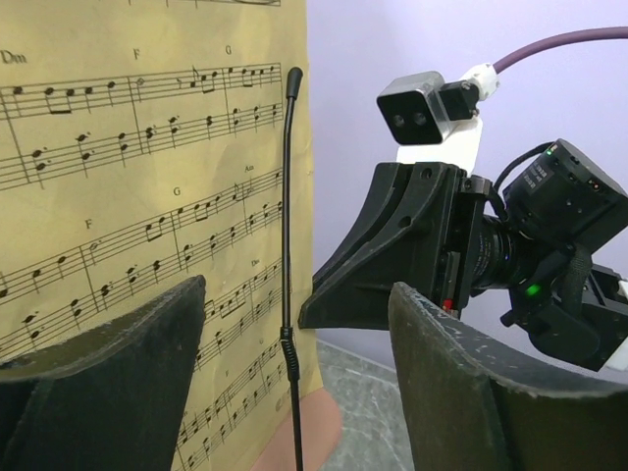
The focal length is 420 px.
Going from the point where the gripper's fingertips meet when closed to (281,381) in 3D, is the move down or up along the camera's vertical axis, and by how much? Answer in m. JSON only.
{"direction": "down", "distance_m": 0.054}

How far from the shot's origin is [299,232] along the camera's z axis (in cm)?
20.0

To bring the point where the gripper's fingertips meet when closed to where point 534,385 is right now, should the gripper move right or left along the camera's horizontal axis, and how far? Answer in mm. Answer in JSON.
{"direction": "right", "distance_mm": 38}

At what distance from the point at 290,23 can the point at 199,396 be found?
149 mm

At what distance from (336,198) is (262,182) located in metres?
0.587

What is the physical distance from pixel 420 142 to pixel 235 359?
19.1 cm

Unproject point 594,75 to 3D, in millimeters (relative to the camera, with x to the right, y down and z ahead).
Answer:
(344, -197, 516)

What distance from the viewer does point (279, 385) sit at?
20.9cm

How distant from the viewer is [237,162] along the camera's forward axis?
0.158 metres

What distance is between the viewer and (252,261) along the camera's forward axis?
176mm

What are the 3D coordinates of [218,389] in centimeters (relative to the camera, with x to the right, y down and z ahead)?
(-3.9, 6.2, 17.1)

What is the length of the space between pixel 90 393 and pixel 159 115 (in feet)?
0.273

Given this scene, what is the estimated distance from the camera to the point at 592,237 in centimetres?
28.7

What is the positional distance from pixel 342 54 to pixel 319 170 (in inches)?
7.63

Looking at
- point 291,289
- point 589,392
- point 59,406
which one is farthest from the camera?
point 291,289

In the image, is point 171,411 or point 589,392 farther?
point 171,411

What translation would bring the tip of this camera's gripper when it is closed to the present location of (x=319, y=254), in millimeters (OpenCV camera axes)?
(17, 19, 675)

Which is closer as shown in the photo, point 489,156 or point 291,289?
point 291,289

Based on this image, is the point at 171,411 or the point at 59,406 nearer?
the point at 59,406

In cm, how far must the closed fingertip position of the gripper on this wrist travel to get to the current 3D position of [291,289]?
5.7

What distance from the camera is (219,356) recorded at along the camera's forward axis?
0.554 feet

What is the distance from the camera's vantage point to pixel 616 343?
1.003ft

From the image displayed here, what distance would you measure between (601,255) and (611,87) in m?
0.229

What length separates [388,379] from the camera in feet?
2.670

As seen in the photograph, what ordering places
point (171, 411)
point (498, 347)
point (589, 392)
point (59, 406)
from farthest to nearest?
point (171, 411)
point (498, 347)
point (59, 406)
point (589, 392)

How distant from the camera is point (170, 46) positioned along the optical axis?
0.409 feet

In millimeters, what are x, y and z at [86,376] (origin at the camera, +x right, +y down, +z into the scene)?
(-39, 24, 73)
